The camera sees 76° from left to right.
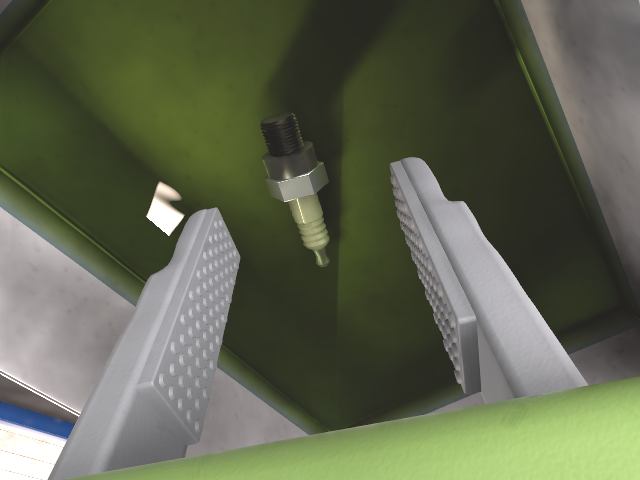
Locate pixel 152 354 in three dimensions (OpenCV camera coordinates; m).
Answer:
(-0.035, 0.024, 0.085)

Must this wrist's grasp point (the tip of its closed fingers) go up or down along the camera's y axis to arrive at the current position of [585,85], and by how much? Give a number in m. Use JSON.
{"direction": "up", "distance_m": 0.030}

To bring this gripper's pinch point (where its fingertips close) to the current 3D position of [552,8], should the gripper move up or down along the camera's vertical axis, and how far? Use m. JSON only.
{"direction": "up", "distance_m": 0.047}

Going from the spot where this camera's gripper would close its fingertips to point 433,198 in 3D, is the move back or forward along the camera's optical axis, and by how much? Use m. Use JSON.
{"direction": "back", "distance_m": 0.041}

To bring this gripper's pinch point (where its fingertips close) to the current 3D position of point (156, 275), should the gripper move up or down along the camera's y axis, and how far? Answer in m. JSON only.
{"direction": "down", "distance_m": 0.023}

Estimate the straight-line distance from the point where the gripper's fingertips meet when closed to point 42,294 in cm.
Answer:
10.5

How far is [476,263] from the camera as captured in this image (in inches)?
3.17

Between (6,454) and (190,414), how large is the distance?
264.2 centimetres

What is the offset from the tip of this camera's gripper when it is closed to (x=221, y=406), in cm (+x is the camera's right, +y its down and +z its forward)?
(-4.4, 9.4, 5.2)

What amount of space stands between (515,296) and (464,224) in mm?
25

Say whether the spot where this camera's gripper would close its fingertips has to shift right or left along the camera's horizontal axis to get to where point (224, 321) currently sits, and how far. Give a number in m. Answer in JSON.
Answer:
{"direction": "left", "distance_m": 0.024}

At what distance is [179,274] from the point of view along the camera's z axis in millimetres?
106

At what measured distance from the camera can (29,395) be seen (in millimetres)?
259

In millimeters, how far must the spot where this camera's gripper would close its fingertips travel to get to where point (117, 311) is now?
99

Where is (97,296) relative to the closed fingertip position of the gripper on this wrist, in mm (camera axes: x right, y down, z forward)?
(-89, 37, 25)

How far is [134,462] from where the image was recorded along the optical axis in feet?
0.24

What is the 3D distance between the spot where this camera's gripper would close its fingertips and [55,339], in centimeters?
10.3

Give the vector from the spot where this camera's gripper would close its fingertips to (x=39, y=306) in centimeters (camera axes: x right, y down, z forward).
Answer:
(-9.8, 3.8, 0.2)

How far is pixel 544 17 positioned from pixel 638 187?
0.185ft

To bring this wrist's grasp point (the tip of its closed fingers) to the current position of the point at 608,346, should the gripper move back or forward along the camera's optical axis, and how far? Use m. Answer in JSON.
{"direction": "forward", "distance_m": 0.057}
